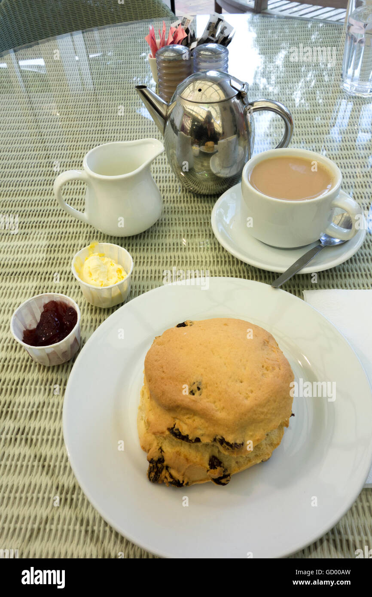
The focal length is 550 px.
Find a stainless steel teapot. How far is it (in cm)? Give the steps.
Pixel: (209, 129)
Edges: (135, 88), (286, 145)
Span in pixels = √((286 − 135)² + (145 − 88)²) = 161 px
Physical span ≈ 16.9 cm
Depth = focal length × physical span ÷ span in pixels = 550 × 16.9 ÷ 161 = 57.7 cm
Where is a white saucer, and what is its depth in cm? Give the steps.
Pixel: (266, 253)
Edges: (211, 220), (346, 260)
Span in pixels = √((346 − 211)² + (260 − 220)²) = 141 px
Physical span ≈ 14.3 cm
Depth = focal length × physical span ÷ span in pixels = 550 × 14.3 ÷ 141 = 55.8 cm
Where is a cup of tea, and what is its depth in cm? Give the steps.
Pixel: (294, 197)
Edges: (242, 177), (356, 221)
Span in pixels = √((356 − 242)² + (221 − 177)²) = 122 px
Physical span ≈ 12.0 cm
Depth = focal length × physical span ÷ span in pixels = 550 × 12.0 ÷ 122 = 54.1 cm
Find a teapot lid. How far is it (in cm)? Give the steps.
Pixel: (209, 87)
Edges: (177, 89), (243, 84)
Span in pixels = √((243 − 177)² + (89 − 84)²) = 66 px
Physical span ≈ 6.9 cm
Depth = focal length × physical span ÷ span in pixels = 550 × 6.9 ÷ 66 = 57.5 cm
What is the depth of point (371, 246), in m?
0.575
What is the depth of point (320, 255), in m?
0.547
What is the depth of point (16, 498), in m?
0.424
